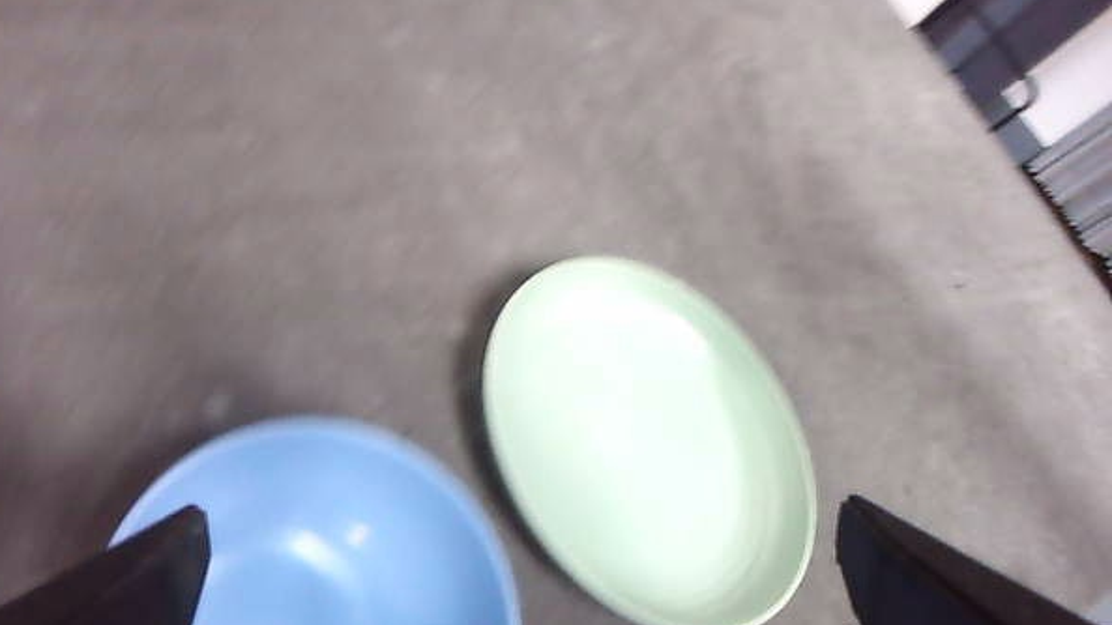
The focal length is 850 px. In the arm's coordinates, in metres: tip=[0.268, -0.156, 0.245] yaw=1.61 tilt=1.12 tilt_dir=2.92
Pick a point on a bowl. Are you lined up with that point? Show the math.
Bowl: pixel (334, 603)
Where the gripper would land if lowered straight down: below the picture
Offset right in the picture ≈ 0.028 m
Offset up in the picture ≈ 0.069 m
Picture right, in the arm's axes = (cos(yaw), sin(yaw)) = (cos(1.61), sin(1.61)) = (-0.039, 0.999)
Picture up, in the arm's axes = (-sin(yaw), cos(yaw)) = (-0.999, -0.039)
Move = offset right * picture right + offset up * picture up = 0.028 * (-0.039, 0.999) + 0.069 * (-0.999, -0.039) = (-0.070, 0.025) m
Target = tip + move = (0.268, -0.156) + (-0.070, 0.025) = (0.198, -0.131) m
Length of the move = sqrt((-0.070)^2 + 0.025^2) = 0.074 m
Lined up (within 0.02 m)? 0.074 >= 0.02, so no
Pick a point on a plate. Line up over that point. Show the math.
Plate: pixel (644, 444)
Where the gripper would land if lowered straight down: below the picture
Offset right in the picture ≈ 0.176 m
Offset up in the picture ≈ 0.176 m
Picture right, in the arm's axes = (cos(yaw), sin(yaw)) = (cos(1.61), sin(1.61)) = (-0.039, 0.999)
Picture up, in the arm's axes = (-sin(yaw), cos(yaw)) = (-0.999, -0.039)
Move = offset right * picture right + offset up * picture up = 0.176 * (-0.039, 0.999) + 0.176 * (-0.999, -0.039) = (-0.183, 0.169) m
Target = tip + move = (0.268, -0.156) + (-0.183, 0.169) = (0.085, 0.013) m
Length of the move = sqrt((-0.183)^2 + 0.169^2) = 0.249 m
Lined up to begin with (within 0.02 m)? 0.249 >= 0.02, so no
